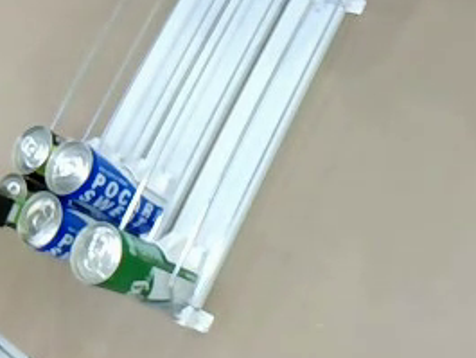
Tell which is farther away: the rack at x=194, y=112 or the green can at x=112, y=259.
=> The rack is deeper.
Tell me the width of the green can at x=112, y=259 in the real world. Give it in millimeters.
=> Probably around 47 millimeters.
